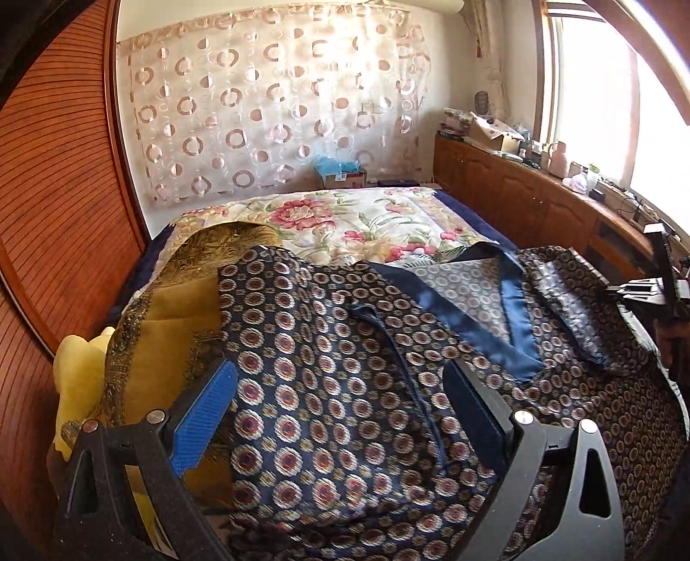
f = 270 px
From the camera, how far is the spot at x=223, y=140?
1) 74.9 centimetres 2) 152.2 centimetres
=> 2
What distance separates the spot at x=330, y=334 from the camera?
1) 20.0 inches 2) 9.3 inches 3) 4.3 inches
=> 2
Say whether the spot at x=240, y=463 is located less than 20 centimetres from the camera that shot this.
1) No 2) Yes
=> 2
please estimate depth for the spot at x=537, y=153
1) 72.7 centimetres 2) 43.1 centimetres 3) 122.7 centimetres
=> 3
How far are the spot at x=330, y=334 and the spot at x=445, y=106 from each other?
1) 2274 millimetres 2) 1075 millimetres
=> 1
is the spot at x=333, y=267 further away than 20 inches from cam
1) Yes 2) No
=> 2
